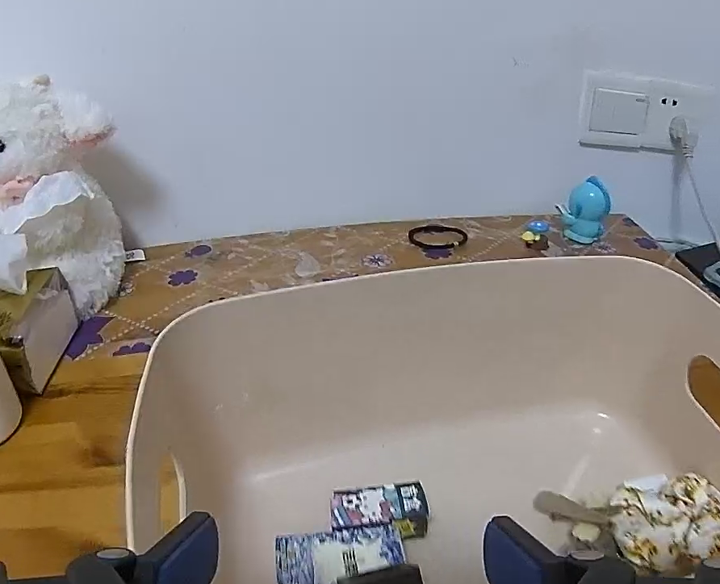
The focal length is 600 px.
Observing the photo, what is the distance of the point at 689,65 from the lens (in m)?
0.605

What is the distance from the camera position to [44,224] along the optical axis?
0.441m

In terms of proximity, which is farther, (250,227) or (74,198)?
(250,227)

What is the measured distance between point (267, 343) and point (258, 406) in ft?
0.130

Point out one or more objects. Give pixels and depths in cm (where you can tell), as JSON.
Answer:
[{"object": "floral scrunchie", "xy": [671, 520], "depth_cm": 25.1}, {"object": "small printed box", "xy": [381, 506], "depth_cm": 29.0}, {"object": "black hair tie", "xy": [437, 236]}, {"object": "beige plastic bin", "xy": [433, 306], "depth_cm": 31.9}, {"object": "tissue box", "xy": [26, 327], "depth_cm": 39.7}, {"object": "blue figurine", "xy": [587, 210], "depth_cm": 58.9}]

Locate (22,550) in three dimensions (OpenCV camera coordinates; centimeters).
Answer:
(-19.8, 14.4, 28.6)

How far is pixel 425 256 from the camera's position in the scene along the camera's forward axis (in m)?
0.580

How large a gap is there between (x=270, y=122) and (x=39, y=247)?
0.251m

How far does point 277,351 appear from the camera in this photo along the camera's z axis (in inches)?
12.09

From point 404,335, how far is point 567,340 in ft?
0.341

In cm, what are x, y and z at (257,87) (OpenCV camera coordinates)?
(-9.6, -19.9, 55.4)

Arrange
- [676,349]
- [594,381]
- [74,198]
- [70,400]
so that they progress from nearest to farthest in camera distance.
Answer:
[676,349] < [594,381] < [70,400] < [74,198]

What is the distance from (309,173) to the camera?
1.999 ft

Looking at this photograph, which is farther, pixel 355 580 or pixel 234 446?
pixel 234 446

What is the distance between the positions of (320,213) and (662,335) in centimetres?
39.4

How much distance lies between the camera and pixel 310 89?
1.855ft

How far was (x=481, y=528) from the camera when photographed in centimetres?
30.2

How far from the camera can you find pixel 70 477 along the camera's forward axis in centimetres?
33.9
